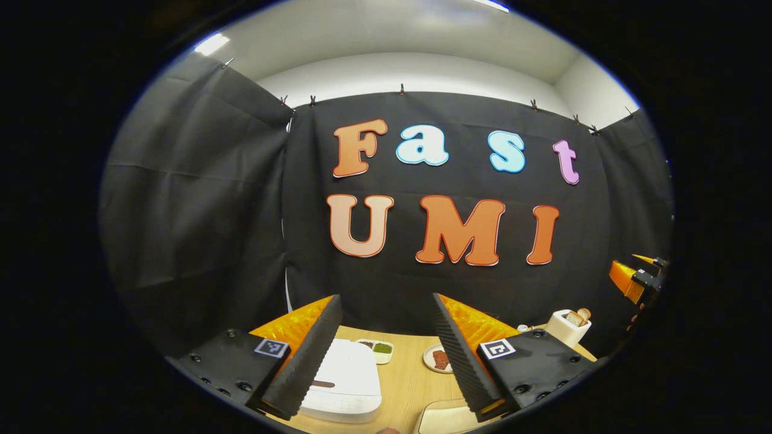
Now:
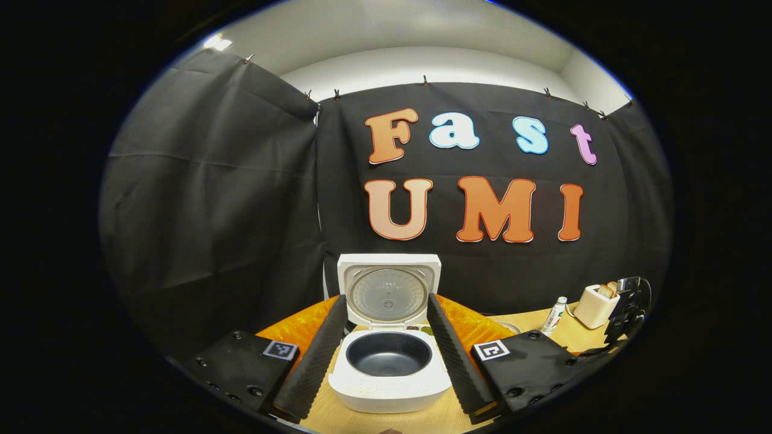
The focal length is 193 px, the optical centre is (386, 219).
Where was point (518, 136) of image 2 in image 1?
[493, 152]
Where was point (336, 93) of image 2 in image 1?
[312, 99]
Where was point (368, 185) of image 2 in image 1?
[330, 199]
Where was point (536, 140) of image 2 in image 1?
[512, 157]
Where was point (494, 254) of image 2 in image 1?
[456, 276]
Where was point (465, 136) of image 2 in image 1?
[434, 151]
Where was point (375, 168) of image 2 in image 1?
[338, 181]
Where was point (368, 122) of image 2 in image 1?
[336, 132]
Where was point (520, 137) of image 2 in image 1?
[495, 153]
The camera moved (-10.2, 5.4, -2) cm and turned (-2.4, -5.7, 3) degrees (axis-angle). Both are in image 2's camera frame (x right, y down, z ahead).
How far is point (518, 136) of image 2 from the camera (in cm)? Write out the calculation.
Match in image 1: (493, 152)
Lens distortion: too large to triangulate
Depth by eye ≈ 70.6 cm
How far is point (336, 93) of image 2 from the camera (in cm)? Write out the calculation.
Match in image 1: (312, 99)
Lens distortion: too large to triangulate
Depth by eye ≈ 102.5 cm
